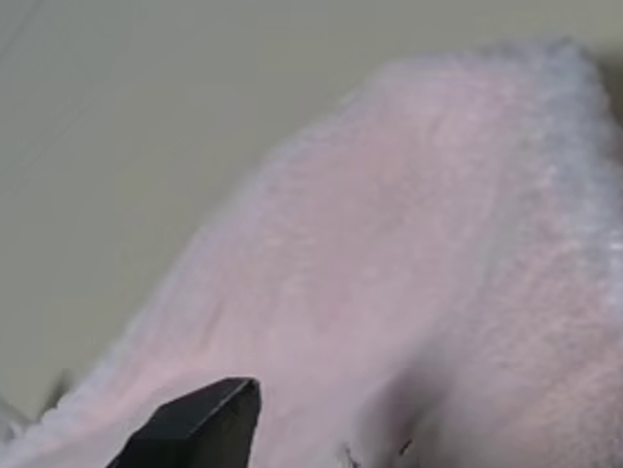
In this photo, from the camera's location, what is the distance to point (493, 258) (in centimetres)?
13.9

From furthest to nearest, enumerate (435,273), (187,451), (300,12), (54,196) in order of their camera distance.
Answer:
(54,196), (300,12), (435,273), (187,451)

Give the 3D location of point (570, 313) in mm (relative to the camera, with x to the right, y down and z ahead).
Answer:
(37, 12, 124)

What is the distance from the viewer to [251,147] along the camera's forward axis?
0.257m

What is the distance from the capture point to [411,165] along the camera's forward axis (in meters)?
0.167

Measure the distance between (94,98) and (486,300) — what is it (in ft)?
0.908

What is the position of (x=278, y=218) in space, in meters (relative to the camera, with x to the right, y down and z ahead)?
(-0.007, -0.003, 0.189)

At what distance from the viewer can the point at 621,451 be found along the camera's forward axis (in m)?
0.118

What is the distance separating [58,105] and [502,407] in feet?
1.083

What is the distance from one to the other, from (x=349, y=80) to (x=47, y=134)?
0.220 m

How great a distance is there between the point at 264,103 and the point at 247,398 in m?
0.148

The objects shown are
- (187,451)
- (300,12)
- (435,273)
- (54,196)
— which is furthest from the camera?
(54,196)

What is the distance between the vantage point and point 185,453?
101 millimetres

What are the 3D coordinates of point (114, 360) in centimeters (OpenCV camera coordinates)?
(-4.9, 3.2, 22.3)

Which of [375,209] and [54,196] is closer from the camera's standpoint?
[375,209]

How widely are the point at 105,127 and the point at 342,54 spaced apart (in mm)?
145

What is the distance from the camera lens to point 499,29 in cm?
19.3

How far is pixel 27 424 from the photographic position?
0.860ft

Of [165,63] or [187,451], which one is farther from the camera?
[165,63]

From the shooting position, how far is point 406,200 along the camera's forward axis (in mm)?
167

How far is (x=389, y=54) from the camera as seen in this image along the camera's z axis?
0.223 metres
